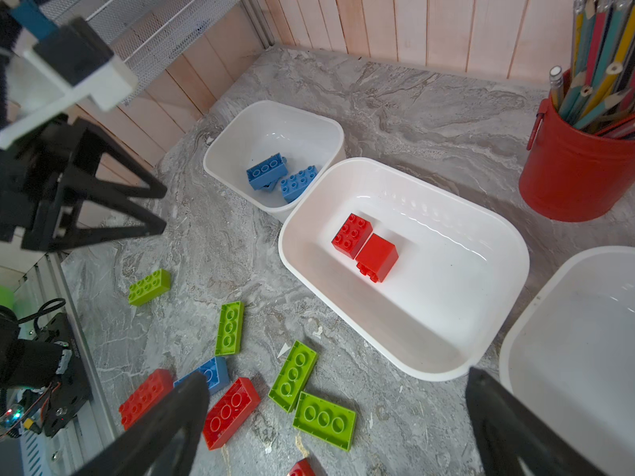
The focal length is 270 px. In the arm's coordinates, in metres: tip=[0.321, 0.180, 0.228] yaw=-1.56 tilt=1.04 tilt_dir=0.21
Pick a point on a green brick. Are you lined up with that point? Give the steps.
Green brick: pixel (323, 419)
Spot straight below the gripper: (406, 400)
Offset right in the image ≈ -0.087 m
Offset up in the image ≈ -0.016 m
Image right, in the arm's axes = (cos(yaw), sin(yaw)) = (cos(-1.56), sin(-1.56)) = (0.011, -1.000)
Image up, in the arm's axes = (-sin(yaw), cos(yaw)) = (1.000, 0.011)
Move = offset right × image right + offset up × image up = -0.087 × (0.011, -1.000) + (-0.016) × (1.000, 0.011) = (-0.017, 0.087) m
New position = tip + move = (0.321, 0.180) + (-0.017, 0.087) = (0.304, 0.267) m
Length of the move = √((-0.017)² + 0.087²) = 0.089 m
Lined up (within 0.02 m)? 0.089 ≥ 0.02, so no
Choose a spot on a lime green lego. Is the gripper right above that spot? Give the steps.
Lime green lego: pixel (288, 385)
Spot straight below the gripper: (406, 400)
Offset right in the image ≈ -0.130 m
Offset up in the image ≈ 0.013 m
Image right, in the arm's axes = (cos(yaw), sin(yaw)) = (cos(-1.56), sin(-1.56)) = (0.011, -1.000)
Image up, in the arm's axes = (-sin(yaw), cos(yaw)) = (1.000, 0.011)
Move = offset right × image right + offset up × image up = -0.130 × (0.011, -1.000) + 0.013 × (1.000, 0.011) = (0.012, 0.130) m
New position = tip + move = (0.321, 0.180) + (0.012, 0.130) = (0.333, 0.310) m
Length of the move = √(0.012² + 0.130²) = 0.131 m
Lined up (within 0.02 m)? 0.131 ≥ 0.02, so no
